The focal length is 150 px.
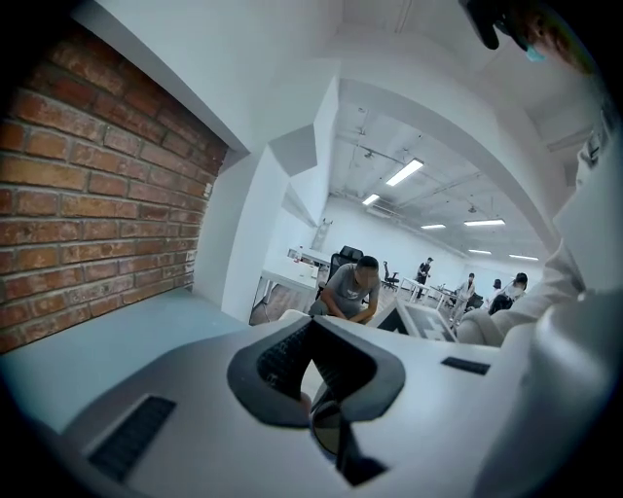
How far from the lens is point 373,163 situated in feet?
10.00

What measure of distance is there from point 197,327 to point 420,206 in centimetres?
552.4

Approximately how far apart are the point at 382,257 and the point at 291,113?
4.76 metres

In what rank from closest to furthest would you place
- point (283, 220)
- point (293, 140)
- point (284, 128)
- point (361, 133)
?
1. point (284, 128)
2. point (293, 140)
3. point (283, 220)
4. point (361, 133)

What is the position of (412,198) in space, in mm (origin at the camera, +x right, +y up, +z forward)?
(3092, 1416, 3879)

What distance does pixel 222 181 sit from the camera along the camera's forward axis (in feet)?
1.86

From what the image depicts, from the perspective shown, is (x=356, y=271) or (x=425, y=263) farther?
(x=425, y=263)

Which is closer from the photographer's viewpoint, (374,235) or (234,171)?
(234,171)

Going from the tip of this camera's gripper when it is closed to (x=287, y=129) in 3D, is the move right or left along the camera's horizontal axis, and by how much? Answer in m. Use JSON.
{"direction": "left", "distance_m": 0.108}

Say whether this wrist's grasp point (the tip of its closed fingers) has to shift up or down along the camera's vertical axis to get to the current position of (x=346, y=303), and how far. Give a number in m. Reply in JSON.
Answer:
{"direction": "down", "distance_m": 0.526}

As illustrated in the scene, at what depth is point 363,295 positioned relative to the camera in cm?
135.0

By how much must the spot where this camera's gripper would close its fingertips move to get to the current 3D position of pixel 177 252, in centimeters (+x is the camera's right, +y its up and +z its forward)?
(-55.9, 2.3, 37.3)

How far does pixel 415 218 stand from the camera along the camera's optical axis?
428.5 cm

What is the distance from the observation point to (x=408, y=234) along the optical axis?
4355 mm

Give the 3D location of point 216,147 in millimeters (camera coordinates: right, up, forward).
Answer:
(-403, 417, 493)

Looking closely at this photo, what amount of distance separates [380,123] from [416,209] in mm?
3576

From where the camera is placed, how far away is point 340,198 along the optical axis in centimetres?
460.4

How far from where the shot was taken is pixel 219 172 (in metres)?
0.57

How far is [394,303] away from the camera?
0.381 ft

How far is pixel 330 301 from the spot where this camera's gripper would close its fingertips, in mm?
1339

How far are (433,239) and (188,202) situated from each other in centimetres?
605.1

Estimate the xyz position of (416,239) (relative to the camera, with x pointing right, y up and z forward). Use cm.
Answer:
(352.0, 17.5, 432.5)

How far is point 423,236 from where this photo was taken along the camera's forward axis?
14.049 feet

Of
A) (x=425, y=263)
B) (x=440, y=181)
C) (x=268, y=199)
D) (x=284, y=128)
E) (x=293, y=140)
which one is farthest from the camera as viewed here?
(x=425, y=263)

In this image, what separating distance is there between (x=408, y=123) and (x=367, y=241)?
4.03m

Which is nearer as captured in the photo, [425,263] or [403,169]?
[403,169]

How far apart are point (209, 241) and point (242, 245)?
0.15 metres
